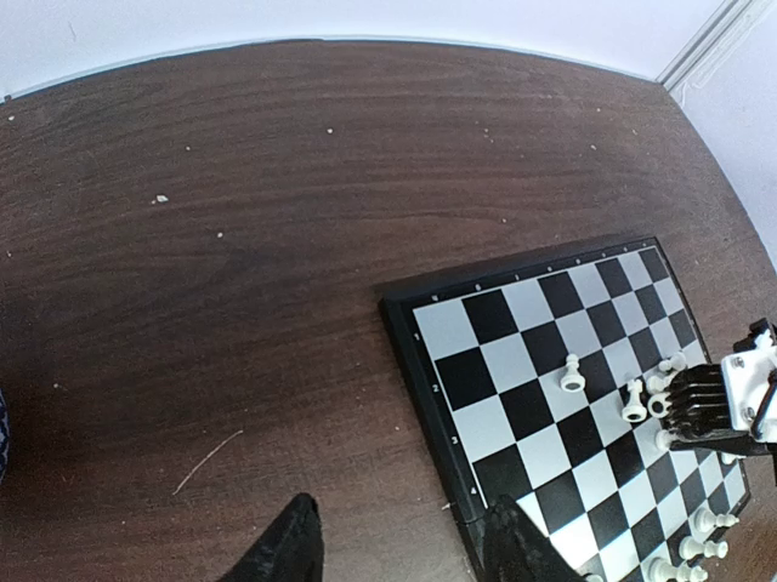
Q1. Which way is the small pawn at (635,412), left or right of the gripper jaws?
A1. right

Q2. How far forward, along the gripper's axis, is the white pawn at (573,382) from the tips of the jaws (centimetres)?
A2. 13.4 centimetres

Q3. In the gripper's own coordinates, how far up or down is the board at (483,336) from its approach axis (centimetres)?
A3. down by 3.5 centimetres

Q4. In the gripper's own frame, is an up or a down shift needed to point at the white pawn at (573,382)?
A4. down

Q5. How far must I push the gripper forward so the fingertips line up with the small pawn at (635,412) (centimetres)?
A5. 13.6 centimetres

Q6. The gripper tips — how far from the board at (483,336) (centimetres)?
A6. 16.6 centimetres

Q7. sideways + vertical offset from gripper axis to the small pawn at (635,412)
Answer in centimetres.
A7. right by 16.6 centimetres, down by 8.9 centimetres

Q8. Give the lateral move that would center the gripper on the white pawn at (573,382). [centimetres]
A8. right by 10.6 centimetres

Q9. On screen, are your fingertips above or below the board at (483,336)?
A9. below

